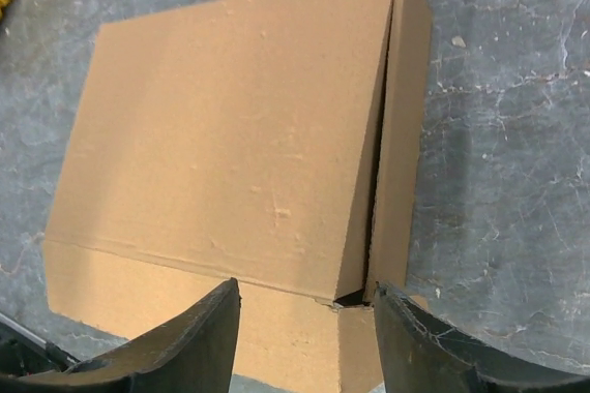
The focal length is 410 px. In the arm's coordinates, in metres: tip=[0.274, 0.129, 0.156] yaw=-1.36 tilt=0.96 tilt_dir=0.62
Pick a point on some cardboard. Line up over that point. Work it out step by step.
Cardboard: pixel (231, 135)
Where the gripper would land: (369, 274)
Offset right in the picture ≈ -0.084 m
Offset up in the picture ≈ 0.078 m
Picture right, in the arm's axes = (cos(yaw), sin(yaw)) = (cos(-1.36), sin(-1.36)) = (0.209, -0.978)
Picture up, in the arm's axes = (-sin(yaw), cos(yaw)) = (0.978, 0.209)
Move = offset right × picture right + offset up × picture up = -0.084 × (0.209, -0.978) + 0.078 × (0.978, 0.209) = (0.059, 0.098) m
Goal = tip + move = (0.274, 0.129) + (0.059, 0.098) = (0.333, 0.227) m
Distance to move = √(0.059² + 0.098²) = 0.114 m
Lined up to begin with (within 0.02 m)? 0.114 ≥ 0.02, so no
